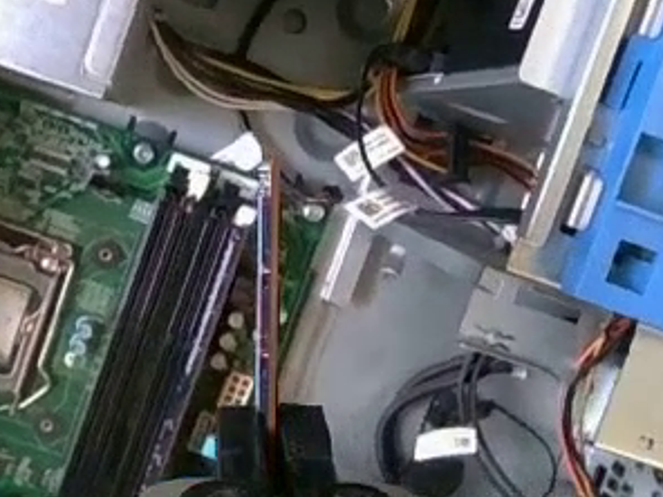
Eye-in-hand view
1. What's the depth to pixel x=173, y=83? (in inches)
Maybe 13.9 in.
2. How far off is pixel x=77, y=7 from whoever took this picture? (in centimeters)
19.8 cm from the camera.
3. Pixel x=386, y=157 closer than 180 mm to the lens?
Nope
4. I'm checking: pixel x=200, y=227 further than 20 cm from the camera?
Yep
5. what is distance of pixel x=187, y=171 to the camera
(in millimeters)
Looks like 332 mm.
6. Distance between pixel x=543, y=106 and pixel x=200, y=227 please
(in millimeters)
Roughly 151 mm in a straight line.
